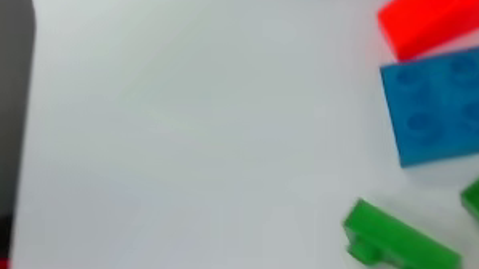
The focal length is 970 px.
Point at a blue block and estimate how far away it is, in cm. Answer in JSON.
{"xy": [446, 103], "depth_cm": 28.6}
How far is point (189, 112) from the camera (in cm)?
32.2
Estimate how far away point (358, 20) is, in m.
0.32
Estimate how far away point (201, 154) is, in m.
0.31
